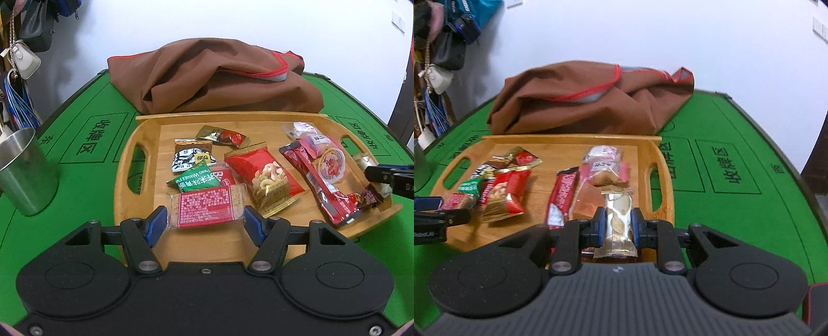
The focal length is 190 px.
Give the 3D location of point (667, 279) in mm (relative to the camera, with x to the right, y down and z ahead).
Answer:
(15, 35, 50)

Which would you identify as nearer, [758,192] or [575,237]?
[575,237]

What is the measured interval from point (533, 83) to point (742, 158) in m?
0.439

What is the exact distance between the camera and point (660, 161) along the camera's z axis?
25.5cm

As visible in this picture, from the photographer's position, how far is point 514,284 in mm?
43

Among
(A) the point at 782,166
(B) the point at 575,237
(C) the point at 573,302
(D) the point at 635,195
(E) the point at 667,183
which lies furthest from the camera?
(A) the point at 782,166

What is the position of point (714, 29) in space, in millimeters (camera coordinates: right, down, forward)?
(371, -522, 541)

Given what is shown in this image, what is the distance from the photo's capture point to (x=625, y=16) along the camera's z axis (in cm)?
56.6

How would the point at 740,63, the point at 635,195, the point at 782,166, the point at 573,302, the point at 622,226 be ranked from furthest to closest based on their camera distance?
1. the point at 740,63
2. the point at 782,166
3. the point at 635,195
4. the point at 622,226
5. the point at 573,302

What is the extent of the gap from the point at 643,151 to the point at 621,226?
0.196m

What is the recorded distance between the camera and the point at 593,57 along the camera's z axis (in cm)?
68.3

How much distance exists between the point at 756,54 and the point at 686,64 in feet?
1.105

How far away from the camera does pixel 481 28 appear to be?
54.0 cm

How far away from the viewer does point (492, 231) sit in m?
0.195

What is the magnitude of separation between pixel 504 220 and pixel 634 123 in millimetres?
252

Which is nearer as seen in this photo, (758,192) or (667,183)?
(667,183)

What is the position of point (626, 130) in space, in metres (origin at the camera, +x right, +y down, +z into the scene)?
(0.015, -0.060, 0.333)

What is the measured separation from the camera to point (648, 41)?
0.618 metres

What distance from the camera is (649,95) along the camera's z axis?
40.2cm

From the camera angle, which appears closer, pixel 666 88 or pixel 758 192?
pixel 758 192

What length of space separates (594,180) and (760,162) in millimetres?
343

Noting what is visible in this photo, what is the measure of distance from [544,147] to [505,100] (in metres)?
0.145

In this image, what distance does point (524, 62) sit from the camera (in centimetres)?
70.5
